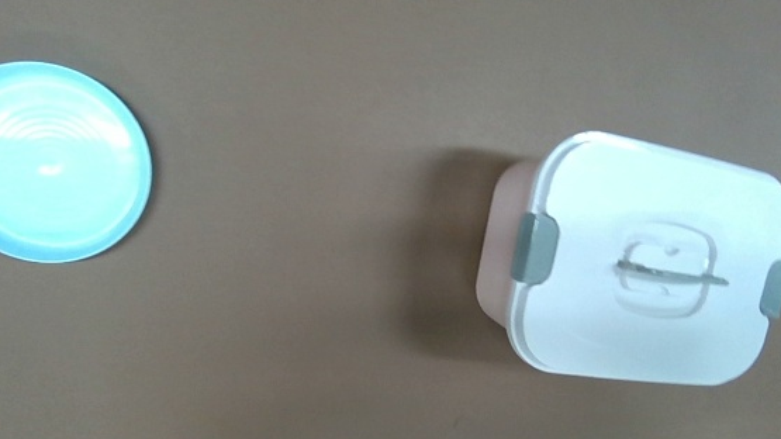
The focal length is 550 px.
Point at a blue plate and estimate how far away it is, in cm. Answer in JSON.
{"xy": [41, 168], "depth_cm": 51.5}
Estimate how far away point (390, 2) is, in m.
0.58
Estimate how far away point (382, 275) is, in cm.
63.2
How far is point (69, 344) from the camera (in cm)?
55.5
